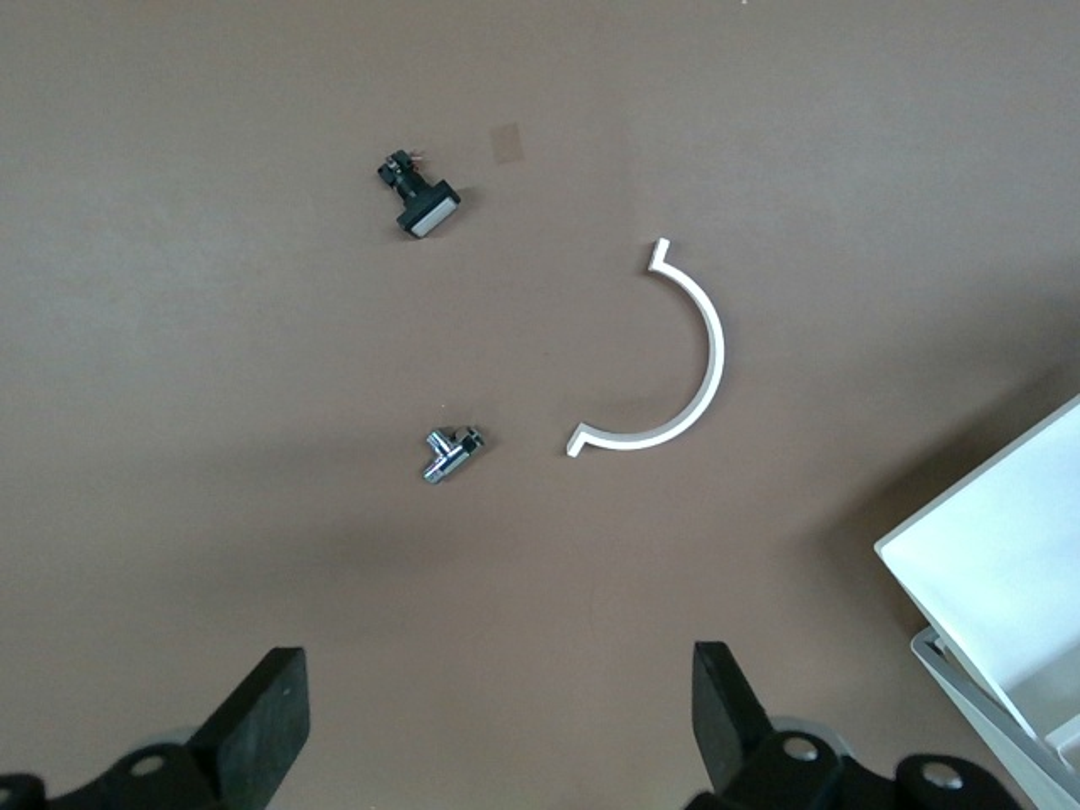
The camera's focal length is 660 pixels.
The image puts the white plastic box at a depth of 525 millimetres.
